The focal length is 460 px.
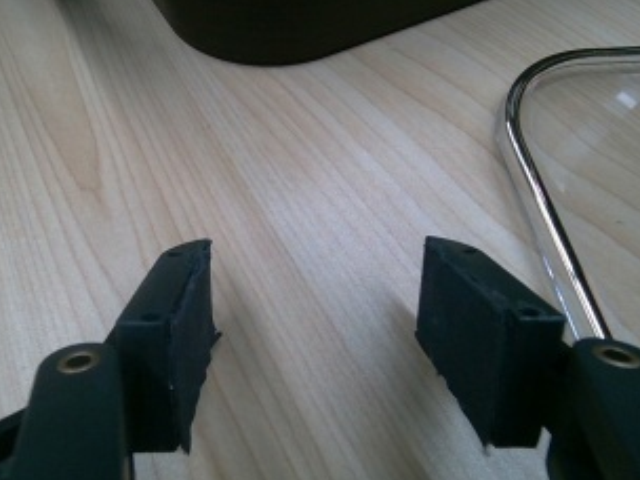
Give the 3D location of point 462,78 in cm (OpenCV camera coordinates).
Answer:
(4.7, -5.4, 15.9)

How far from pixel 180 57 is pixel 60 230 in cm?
7.6

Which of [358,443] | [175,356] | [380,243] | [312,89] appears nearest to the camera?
[175,356]

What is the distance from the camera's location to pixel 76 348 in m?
0.060

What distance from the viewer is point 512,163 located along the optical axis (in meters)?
0.140

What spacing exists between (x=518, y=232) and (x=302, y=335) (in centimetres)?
6.5

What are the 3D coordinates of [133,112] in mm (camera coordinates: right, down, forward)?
(-60, -41, 142)

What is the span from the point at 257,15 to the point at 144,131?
0.050 meters

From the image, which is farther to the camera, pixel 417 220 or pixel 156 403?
pixel 417 220

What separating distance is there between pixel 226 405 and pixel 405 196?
73 millimetres

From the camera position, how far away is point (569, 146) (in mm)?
145

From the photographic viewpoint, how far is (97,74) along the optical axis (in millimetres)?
151

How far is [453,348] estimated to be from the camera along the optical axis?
8.1 centimetres

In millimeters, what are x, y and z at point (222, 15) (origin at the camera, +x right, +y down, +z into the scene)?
(-31, -71, 142)

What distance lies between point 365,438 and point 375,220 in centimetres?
5.6

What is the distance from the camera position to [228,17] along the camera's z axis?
0.143 m

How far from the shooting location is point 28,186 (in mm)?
125

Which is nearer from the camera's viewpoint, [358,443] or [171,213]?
[358,443]

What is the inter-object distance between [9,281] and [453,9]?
0.176m

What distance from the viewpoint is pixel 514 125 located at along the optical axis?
146 mm

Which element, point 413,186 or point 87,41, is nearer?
point 413,186

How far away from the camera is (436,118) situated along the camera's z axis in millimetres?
148

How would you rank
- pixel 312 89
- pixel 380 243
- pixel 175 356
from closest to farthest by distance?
pixel 175 356
pixel 380 243
pixel 312 89
